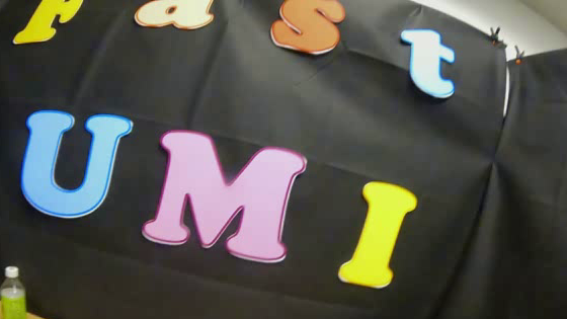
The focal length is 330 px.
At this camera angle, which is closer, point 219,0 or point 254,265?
point 254,265

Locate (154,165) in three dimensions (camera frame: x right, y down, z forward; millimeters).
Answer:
(-308, 7, 760)

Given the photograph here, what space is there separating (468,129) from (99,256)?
109.4 centimetres

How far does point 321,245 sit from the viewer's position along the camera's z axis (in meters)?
0.77

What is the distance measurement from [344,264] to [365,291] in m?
0.10

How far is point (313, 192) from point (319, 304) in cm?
32.0

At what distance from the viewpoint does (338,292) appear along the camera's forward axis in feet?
2.49

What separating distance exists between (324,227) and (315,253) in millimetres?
77

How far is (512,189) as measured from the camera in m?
0.79

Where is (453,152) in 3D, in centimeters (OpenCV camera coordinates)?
(48.0, -4.7, 86.6)

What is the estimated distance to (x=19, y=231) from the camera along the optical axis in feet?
2.23

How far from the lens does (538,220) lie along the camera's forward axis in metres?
0.67

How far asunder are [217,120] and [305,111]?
0.710 ft

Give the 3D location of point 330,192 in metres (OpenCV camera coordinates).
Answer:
(0.115, 0.090, 0.799)

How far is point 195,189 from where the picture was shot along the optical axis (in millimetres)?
761

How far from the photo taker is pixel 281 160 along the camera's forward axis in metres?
0.80

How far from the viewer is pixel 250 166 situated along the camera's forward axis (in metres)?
0.79

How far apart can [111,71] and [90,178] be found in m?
0.34

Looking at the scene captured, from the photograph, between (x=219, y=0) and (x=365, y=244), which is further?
(x=219, y=0)

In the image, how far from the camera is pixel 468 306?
731mm
